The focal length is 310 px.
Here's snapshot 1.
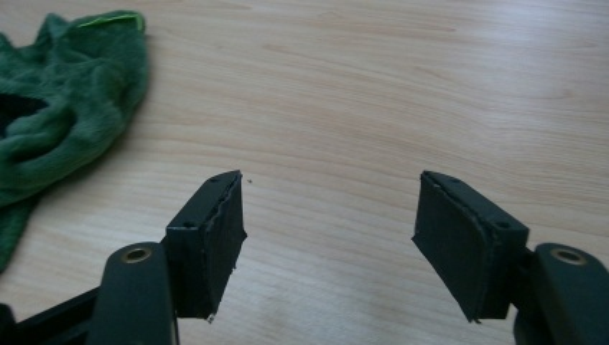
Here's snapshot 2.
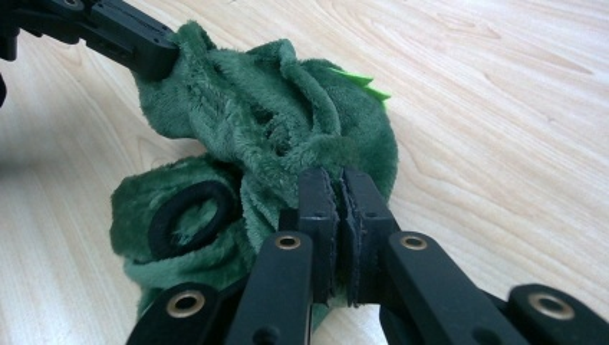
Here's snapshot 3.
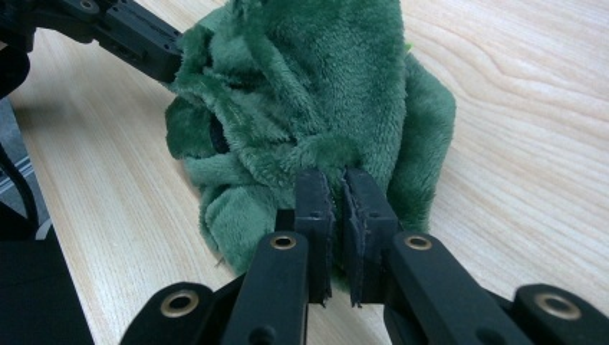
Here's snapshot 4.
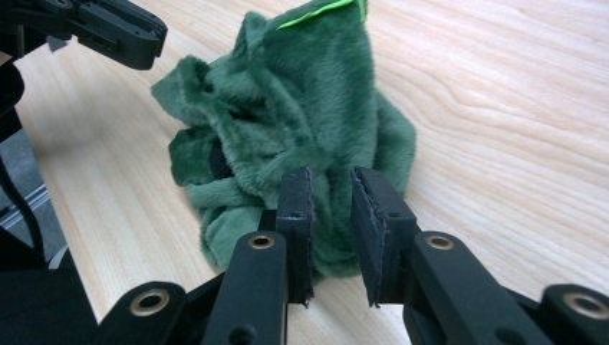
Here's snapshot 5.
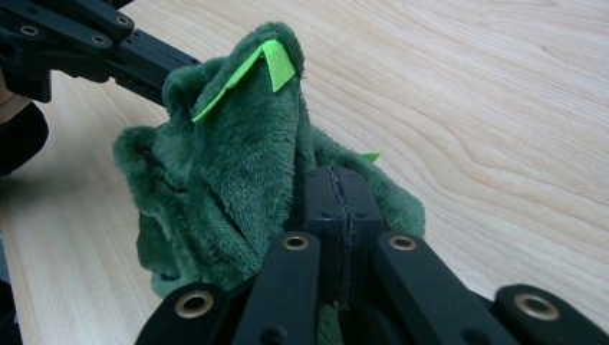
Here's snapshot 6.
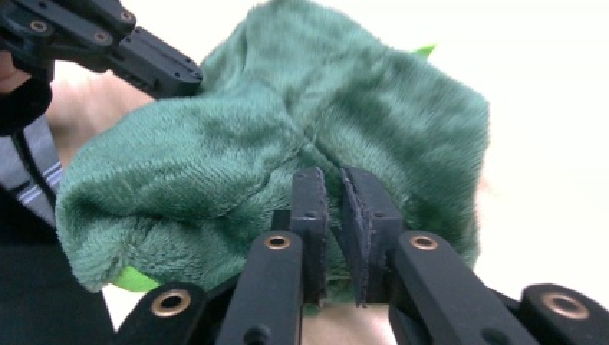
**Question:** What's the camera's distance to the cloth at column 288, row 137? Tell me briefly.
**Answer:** Looks like 11.7 centimeters.

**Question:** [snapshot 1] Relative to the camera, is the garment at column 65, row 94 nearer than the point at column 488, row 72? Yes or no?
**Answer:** yes

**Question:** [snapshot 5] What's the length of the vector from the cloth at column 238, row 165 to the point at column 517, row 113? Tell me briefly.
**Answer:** About 17.7 centimeters, straight-line.

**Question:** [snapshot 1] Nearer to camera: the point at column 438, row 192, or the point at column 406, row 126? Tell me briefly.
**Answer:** The point at column 438, row 192, I think.

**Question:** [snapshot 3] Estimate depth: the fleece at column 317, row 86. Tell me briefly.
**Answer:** Maybe 12.0 centimeters.

